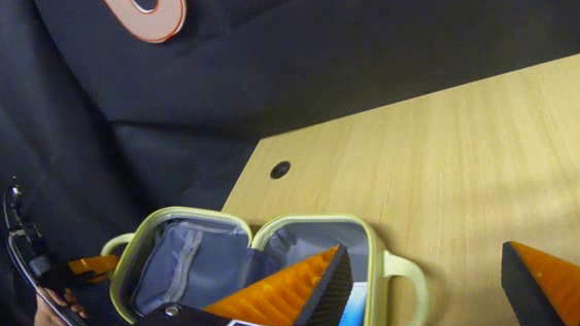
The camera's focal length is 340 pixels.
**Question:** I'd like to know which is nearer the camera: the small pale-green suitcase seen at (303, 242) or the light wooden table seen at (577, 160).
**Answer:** The light wooden table.

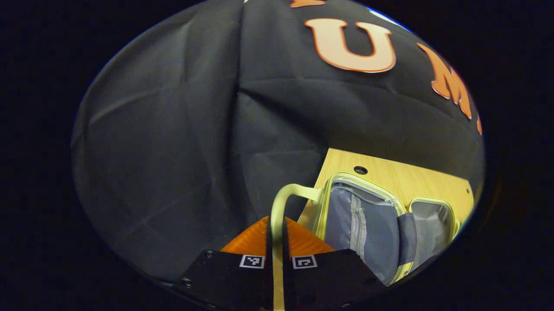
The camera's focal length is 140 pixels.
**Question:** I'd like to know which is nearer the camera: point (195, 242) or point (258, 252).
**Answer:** Point (258, 252).

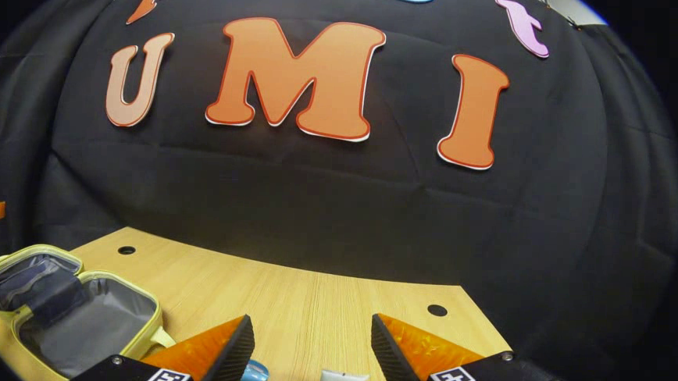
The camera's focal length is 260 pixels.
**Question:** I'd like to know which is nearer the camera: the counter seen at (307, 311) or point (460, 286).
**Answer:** The counter seen at (307, 311).

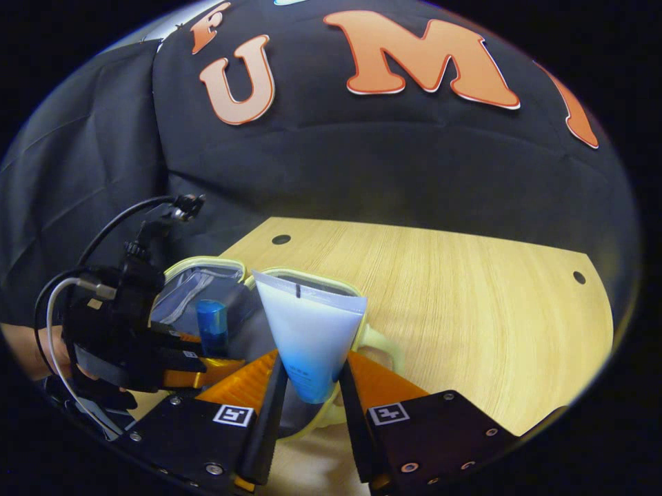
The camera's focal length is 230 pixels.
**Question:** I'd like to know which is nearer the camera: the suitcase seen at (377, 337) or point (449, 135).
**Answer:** The suitcase seen at (377, 337).

